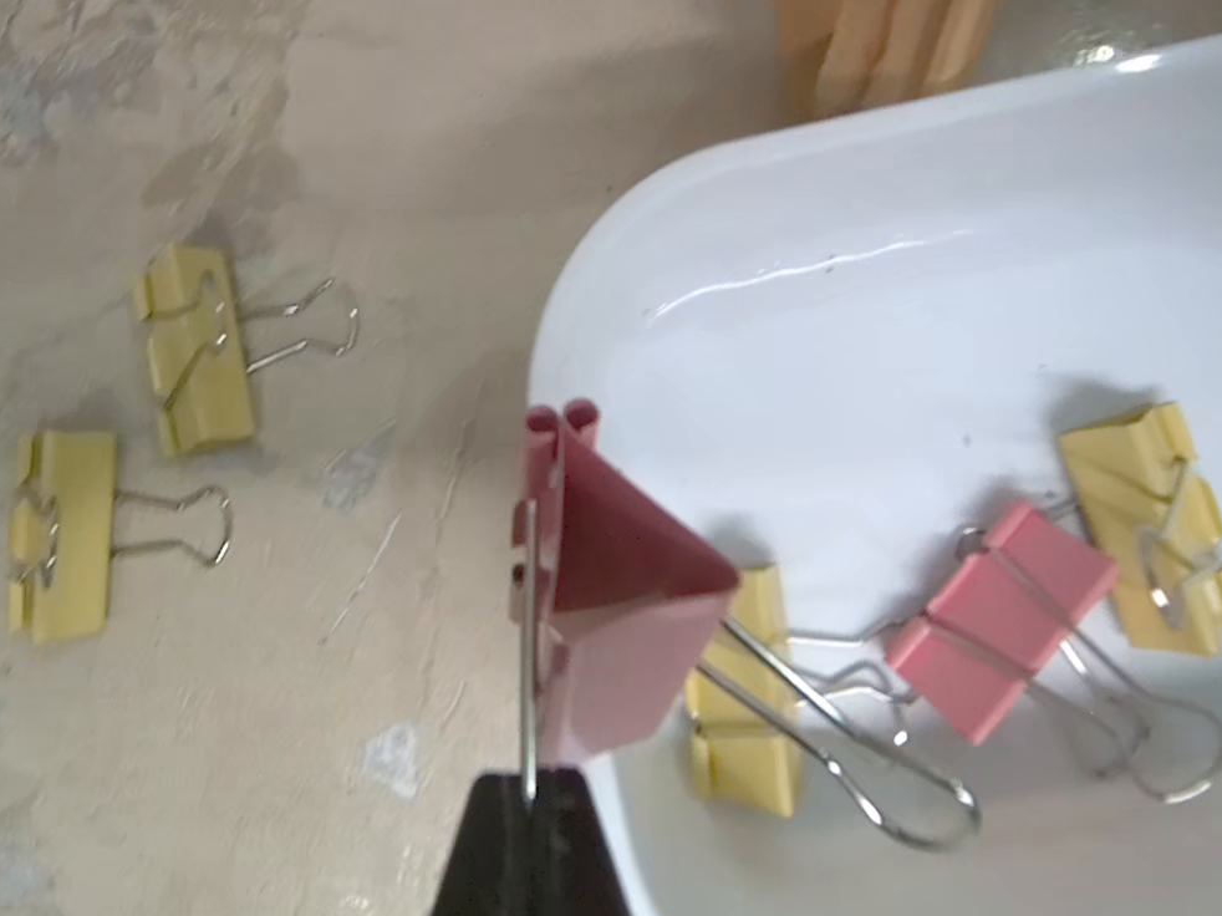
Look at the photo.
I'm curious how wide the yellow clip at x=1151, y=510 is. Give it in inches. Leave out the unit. 1.1
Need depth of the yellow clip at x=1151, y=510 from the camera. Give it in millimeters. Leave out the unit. 191
